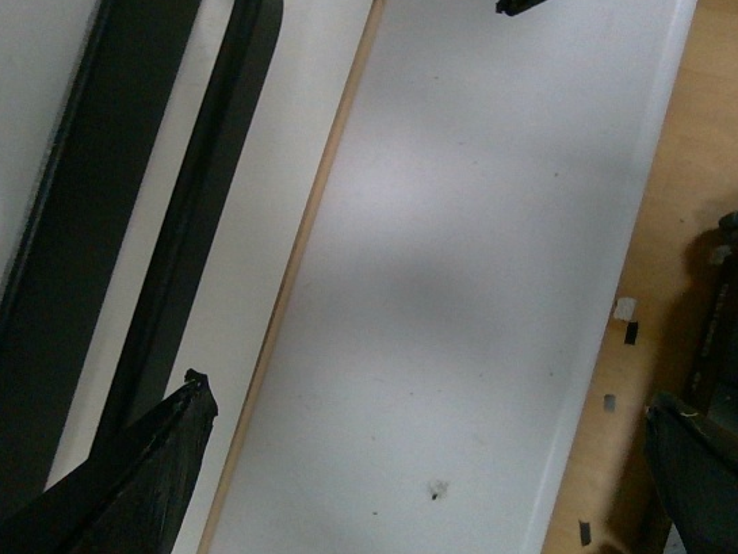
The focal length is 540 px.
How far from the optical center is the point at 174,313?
0.12m

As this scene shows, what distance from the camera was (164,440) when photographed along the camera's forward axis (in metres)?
0.08

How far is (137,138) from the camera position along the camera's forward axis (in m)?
0.13

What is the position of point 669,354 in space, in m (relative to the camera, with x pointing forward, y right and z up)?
(0.875, 0.490, -0.126)

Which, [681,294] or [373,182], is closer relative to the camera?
[373,182]

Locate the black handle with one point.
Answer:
(88,252)

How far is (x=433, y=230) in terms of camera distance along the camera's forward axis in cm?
26.3

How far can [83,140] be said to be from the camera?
119 mm

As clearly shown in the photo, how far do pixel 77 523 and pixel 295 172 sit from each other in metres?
0.20

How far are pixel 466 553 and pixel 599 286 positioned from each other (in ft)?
0.45

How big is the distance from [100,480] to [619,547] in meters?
1.00

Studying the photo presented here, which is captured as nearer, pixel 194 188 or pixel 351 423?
pixel 194 188

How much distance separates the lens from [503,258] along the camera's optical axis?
25.5cm

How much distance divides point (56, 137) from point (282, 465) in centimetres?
20.7

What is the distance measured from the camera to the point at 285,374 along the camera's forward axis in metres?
0.28

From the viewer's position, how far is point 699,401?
2.613 feet

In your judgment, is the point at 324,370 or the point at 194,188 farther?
the point at 324,370

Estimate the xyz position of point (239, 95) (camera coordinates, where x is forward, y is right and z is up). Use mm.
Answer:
(121, -29, 41)
